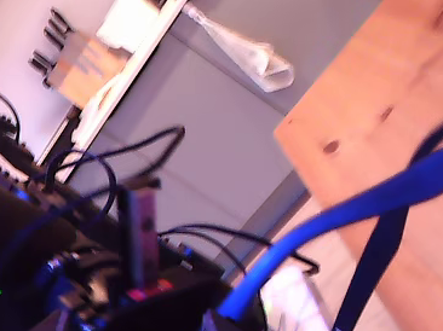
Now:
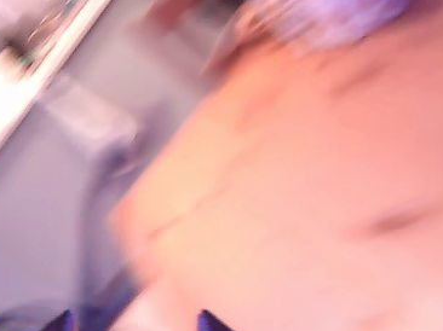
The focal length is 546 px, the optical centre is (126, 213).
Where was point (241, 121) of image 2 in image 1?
[440, 15]
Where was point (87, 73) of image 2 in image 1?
out of view
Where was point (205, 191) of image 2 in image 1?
[394, 97]
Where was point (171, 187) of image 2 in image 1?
[350, 96]
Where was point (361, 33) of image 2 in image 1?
out of view
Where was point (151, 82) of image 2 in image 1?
out of view
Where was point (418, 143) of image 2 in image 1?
out of view
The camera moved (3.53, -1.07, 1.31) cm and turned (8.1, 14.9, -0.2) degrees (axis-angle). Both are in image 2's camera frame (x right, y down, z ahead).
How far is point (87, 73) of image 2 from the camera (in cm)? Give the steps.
In image 1: out of view, so can't triangulate
Depth by eye ≈ 203.2 cm
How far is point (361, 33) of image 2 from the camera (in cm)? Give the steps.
In image 1: out of view, so can't triangulate
Depth by eye ≈ 64.7 cm
